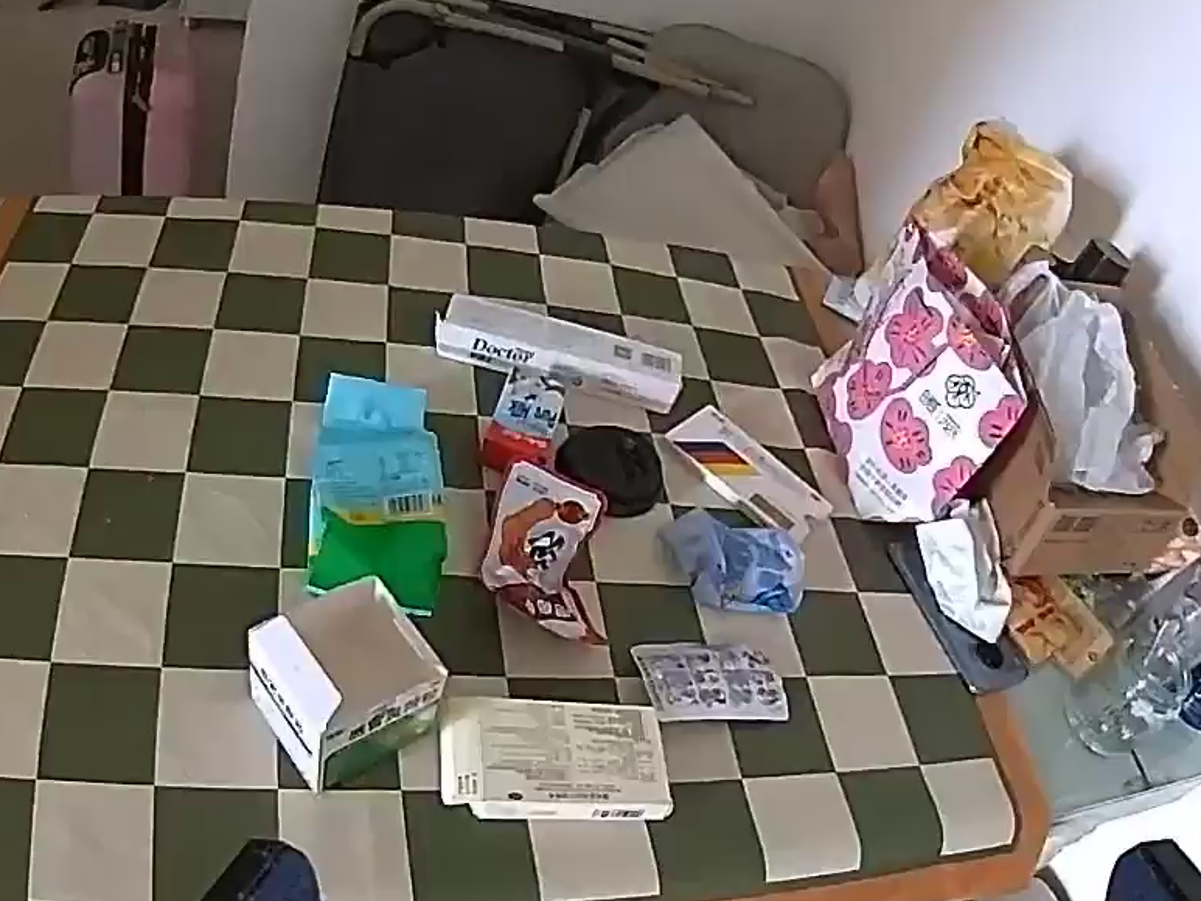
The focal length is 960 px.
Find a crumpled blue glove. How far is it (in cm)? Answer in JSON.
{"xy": [737, 560], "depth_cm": 72.2}
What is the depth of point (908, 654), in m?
0.761
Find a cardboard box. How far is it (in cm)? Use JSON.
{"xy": [1107, 477], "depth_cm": 74.6}
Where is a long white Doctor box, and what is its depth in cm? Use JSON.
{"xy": [558, 353], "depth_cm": 77.4}
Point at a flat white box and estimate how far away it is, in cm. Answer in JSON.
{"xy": [558, 757], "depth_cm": 57.1}
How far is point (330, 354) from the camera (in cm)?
71.9
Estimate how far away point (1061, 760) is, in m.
0.758
